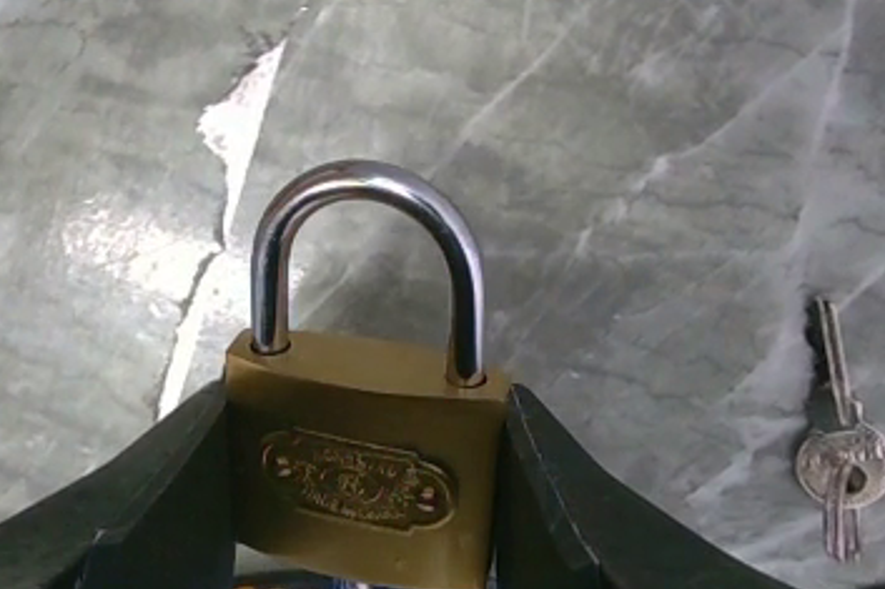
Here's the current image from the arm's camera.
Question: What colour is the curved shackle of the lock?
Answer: Shiny silver

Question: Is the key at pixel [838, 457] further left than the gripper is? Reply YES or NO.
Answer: NO

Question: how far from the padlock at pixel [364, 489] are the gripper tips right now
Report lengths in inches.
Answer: About 0.8 inches

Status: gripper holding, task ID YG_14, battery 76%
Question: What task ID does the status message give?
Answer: The task ID is YG_14.

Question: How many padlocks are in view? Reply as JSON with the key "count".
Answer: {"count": 1}

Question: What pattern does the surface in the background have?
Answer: Marble-like veins and streaks

